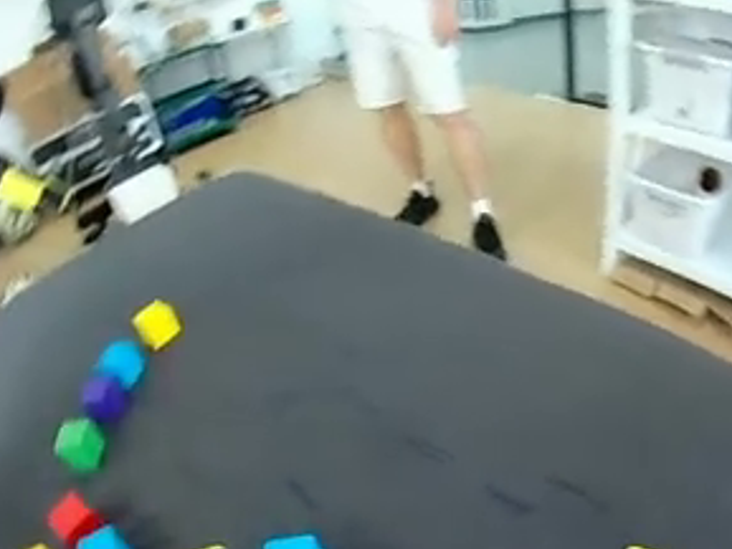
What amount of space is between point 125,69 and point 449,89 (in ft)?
9.15

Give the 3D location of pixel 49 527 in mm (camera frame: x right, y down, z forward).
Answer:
(-265, 186, 342)

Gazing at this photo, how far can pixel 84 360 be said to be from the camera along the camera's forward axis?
525 mm

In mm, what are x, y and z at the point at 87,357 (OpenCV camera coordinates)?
(-308, 78, 527)

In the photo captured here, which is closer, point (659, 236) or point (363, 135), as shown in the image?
point (659, 236)

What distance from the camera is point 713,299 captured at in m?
1.41

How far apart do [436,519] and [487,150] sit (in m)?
2.69

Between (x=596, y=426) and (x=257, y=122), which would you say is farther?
(x=257, y=122)

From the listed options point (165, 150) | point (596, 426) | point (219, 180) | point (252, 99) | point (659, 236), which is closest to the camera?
point (596, 426)

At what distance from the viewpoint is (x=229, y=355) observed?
1.567ft

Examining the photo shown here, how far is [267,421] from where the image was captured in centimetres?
39.9

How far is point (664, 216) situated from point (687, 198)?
0.12m

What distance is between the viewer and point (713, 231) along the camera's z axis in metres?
1.48

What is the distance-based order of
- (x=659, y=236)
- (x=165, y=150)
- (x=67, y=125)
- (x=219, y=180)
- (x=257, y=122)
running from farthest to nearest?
1. (x=257, y=122)
2. (x=165, y=150)
3. (x=67, y=125)
4. (x=659, y=236)
5. (x=219, y=180)

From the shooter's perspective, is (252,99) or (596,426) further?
(252,99)

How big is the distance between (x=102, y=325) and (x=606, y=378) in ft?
1.75

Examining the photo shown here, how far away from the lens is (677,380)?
35.4cm

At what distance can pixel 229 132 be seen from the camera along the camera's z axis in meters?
4.13

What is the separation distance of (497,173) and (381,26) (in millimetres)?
1075

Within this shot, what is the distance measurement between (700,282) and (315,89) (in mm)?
4120

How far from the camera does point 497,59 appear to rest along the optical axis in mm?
3983

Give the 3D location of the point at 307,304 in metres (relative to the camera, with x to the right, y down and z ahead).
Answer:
(-0.057, 0.029, 0.521)

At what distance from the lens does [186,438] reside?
1.307 feet
